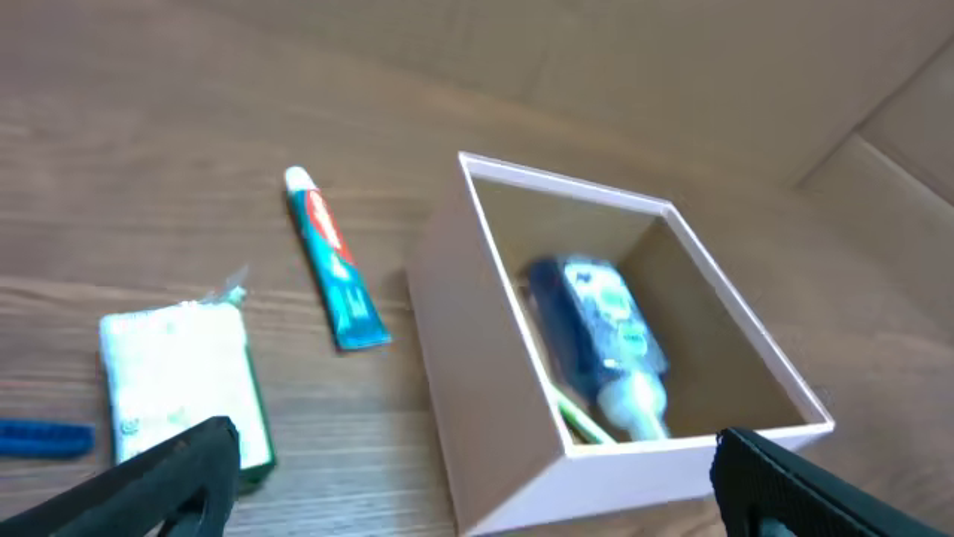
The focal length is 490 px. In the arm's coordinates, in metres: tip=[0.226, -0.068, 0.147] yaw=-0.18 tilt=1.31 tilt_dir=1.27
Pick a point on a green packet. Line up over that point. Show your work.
Green packet: at (176, 357)
Going straight down, the gripper lands: below the picture
Error right in the picture ~ -0.086 m
Error up in the picture ~ 0.083 m
Picture right, in the arm's axes = (cos(yaw), sin(yaw)) = (cos(-0.18), sin(-0.18)) = (0.984, -0.179)
Picture up, in the arm's axes = (-sin(yaw), cos(yaw)) = (0.179, 0.984)
Move = error right * picture right + error up * picture up = -0.086 * (0.984, -0.179) + 0.083 * (0.179, 0.984) = (-0.070, 0.097) m
Target = tip + move = (0.226, -0.068) + (-0.070, 0.097) = (0.156, 0.029) m
Distance to move = sqrt((-0.070)**2 + 0.097**2) = 0.120 m
Lined up already (within 0.02 m)? 0.120 >= 0.02, so no
